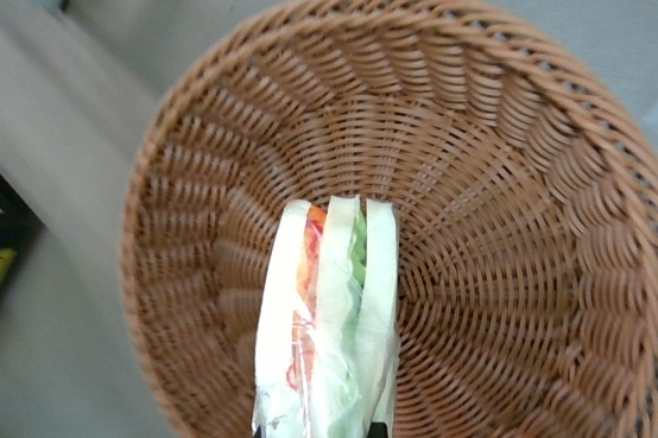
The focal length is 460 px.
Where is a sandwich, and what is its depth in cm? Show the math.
Pixel: (324, 330)
Edge pixels: (255, 373), (392, 379)
Span in the image = sqrt((392 - 255)^2 + (379 - 373)^2) = 137 px
Real span ≈ 4.6 cm
Distance = focal length * real span / span in the image = 460 * 4.6 / 137 = 15.4 cm
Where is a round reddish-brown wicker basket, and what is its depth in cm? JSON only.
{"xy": [538, 223], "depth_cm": 23.3}
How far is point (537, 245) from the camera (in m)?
0.235
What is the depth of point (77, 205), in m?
0.356
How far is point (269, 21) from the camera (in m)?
0.215
